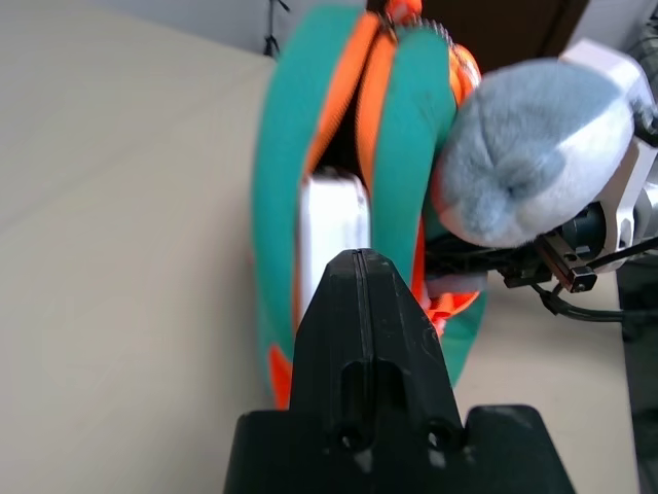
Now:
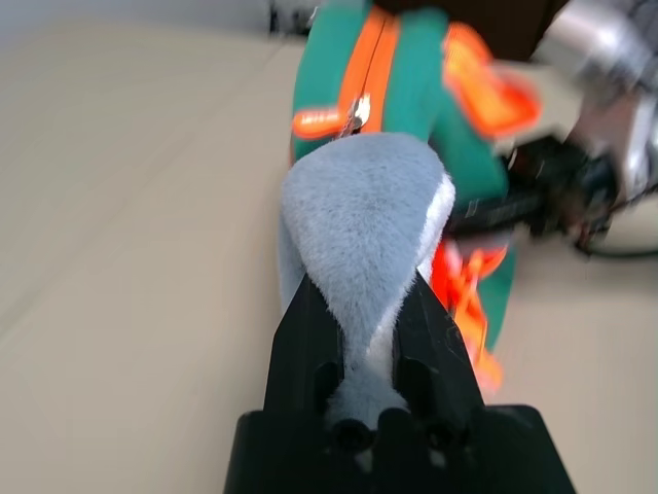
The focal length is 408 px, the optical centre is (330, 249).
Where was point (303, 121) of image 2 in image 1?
moved
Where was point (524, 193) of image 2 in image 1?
hidden
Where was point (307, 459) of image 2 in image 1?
on the gripper
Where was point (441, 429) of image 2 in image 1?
on the gripper
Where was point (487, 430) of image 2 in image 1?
on the gripper
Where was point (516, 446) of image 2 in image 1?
on the gripper
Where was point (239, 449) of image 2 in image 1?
on the gripper
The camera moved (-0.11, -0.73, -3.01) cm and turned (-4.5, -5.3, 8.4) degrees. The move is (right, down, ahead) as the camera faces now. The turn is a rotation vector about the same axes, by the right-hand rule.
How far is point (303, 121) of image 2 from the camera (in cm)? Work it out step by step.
Same point in image 1: it moved, so can't triangulate
Depth ≈ 19.8 cm
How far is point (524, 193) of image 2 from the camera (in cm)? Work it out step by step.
Same point in image 1: hidden, so can't triangulate
Depth ≈ 26.2 cm
